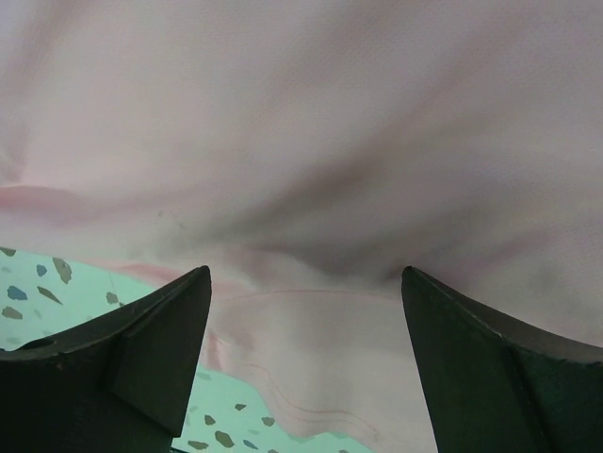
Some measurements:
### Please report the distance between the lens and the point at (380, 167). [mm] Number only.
136

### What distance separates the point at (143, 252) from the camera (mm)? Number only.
191

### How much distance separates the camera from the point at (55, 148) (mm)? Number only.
173

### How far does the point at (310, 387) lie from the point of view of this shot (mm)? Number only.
209

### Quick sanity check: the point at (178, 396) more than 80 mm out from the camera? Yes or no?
yes

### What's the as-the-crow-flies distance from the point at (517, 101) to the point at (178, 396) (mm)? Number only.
138

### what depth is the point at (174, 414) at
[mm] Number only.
109

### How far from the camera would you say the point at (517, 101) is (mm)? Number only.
114

